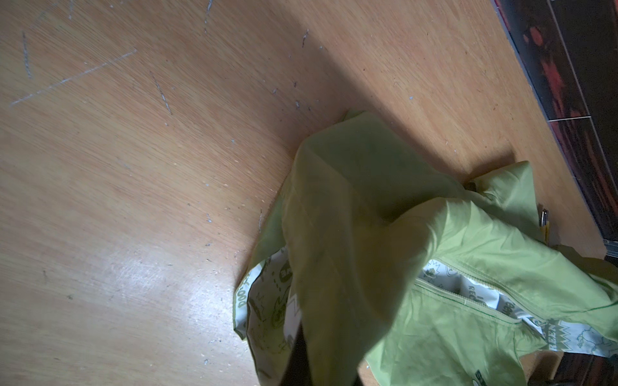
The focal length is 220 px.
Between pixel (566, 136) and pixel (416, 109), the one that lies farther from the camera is pixel (566, 136).
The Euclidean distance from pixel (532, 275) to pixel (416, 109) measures 0.265m.
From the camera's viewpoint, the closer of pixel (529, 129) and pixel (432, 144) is pixel (432, 144).
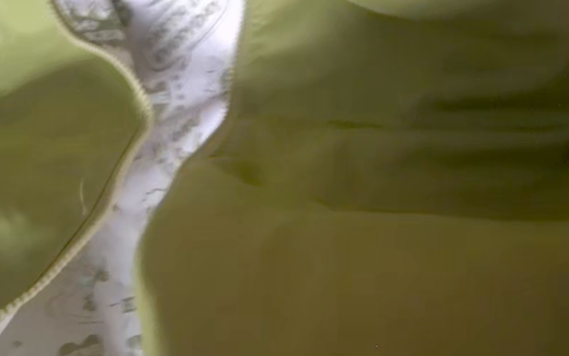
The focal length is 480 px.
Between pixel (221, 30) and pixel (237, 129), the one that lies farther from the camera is pixel (221, 30).
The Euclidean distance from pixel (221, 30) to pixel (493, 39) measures 0.153m.
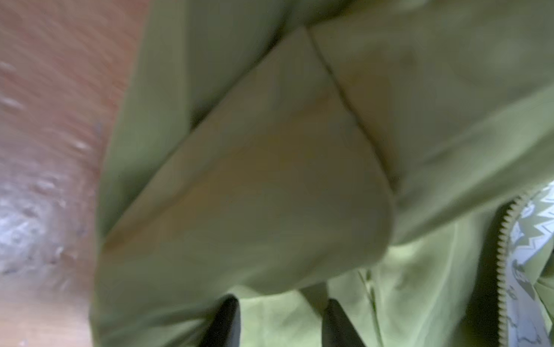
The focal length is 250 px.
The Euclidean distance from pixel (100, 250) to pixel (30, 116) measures 0.038m.
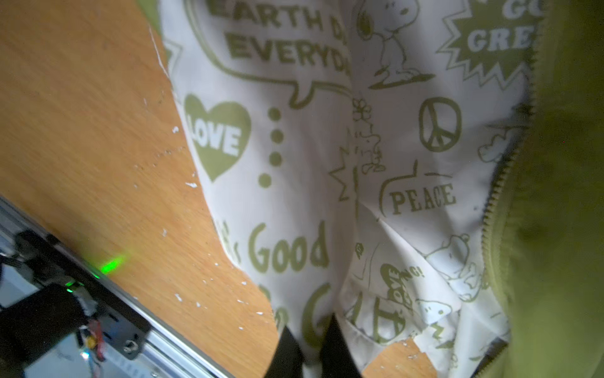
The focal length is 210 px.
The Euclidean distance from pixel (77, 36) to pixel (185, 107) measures 0.213m.
